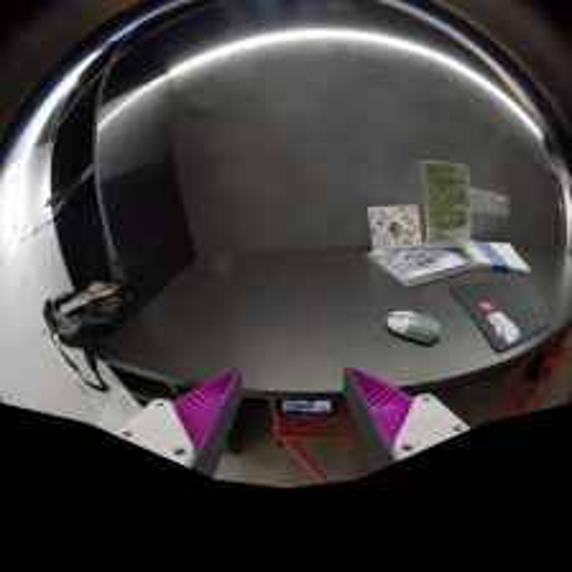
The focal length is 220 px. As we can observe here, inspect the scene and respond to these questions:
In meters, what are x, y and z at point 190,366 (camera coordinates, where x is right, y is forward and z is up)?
(-0.177, 0.365, -0.149)

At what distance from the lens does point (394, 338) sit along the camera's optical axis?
357 millimetres

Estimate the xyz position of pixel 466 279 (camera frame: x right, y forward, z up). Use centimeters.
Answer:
(50.0, 46.9, 1.6)

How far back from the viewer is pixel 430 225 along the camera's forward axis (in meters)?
0.638

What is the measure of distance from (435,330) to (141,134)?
99.9cm

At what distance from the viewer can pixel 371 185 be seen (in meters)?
0.684

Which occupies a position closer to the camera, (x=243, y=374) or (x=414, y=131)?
(x=243, y=374)

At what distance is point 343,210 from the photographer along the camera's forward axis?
0.745 m

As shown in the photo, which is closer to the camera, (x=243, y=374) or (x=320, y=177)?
(x=243, y=374)

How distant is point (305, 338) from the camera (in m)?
0.400

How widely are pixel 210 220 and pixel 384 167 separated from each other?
690 millimetres

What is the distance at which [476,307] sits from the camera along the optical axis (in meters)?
0.360

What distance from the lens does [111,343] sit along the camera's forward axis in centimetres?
44.2

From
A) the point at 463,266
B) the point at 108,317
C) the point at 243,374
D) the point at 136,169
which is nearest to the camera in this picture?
the point at 243,374

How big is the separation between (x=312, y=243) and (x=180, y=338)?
0.571 metres

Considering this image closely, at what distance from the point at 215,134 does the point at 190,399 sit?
0.874 meters

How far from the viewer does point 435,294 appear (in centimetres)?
44.5

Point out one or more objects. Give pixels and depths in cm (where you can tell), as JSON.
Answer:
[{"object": "dark tabletop", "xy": [256, 307], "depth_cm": 51.7}, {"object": "headset", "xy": [88, 312]}, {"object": "red-framed chair", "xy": [315, 437], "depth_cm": 40.8}, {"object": "small grey-green mouse", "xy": [412, 325], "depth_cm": 34.1}]
